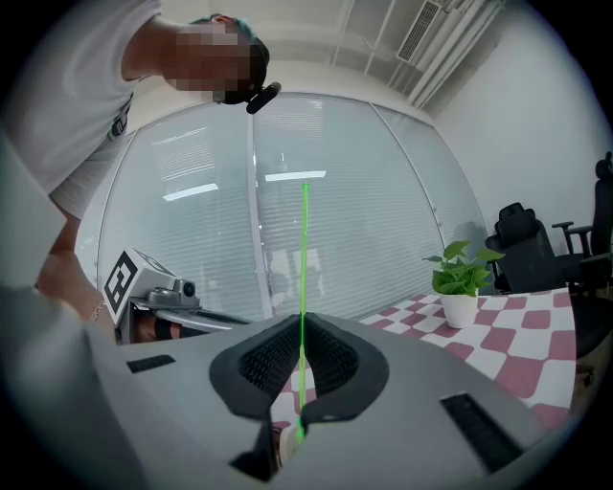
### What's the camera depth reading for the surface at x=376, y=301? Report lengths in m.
Roughly 0.588m.

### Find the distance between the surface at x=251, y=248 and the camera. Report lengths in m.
About 0.571m from the camera.

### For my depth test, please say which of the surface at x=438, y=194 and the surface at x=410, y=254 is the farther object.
The more distant is the surface at x=438, y=194.

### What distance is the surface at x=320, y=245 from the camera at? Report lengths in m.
It's 0.614m away.

